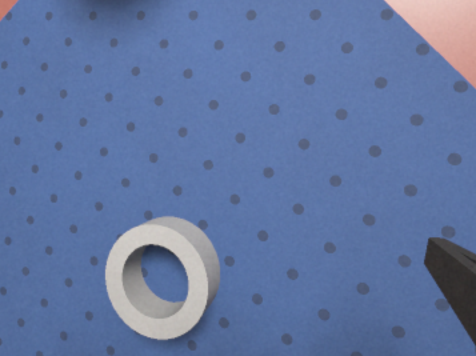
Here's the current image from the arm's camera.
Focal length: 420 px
The gap between the jaw tips and the roll of tape at 142,298 is about 11.6 centimetres.
To grasp the surface at 79,91, the jaws have to slide left.
The TCP reaches the surface at 198,340 after a tool-frame translation of 0.2 centimetres to the right, 10.1 centimetres down and 7.2 centimetres forward.
The up/down move of the end effector in its own frame that lines it up with the surface at 79,91 is 0.2 centimetres up.
As far as I can tell, the surface at 79,91 is 22.2 centimetres from the camera.
